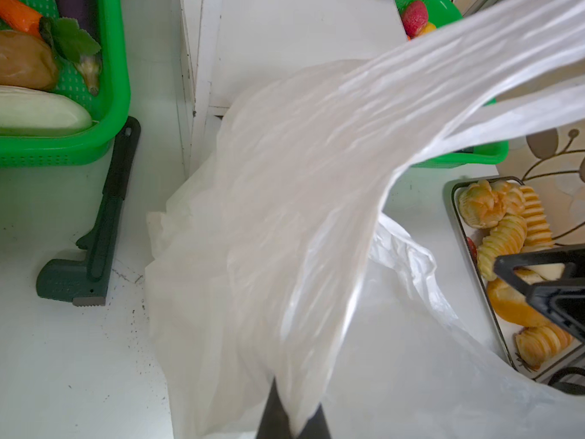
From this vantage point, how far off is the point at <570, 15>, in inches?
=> 2.9
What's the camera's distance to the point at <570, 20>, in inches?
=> 2.9
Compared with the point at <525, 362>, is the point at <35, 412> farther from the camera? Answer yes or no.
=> no
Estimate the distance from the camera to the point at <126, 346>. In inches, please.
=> 12.2
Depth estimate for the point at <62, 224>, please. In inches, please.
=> 12.7
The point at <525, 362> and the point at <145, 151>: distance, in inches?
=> 27.8
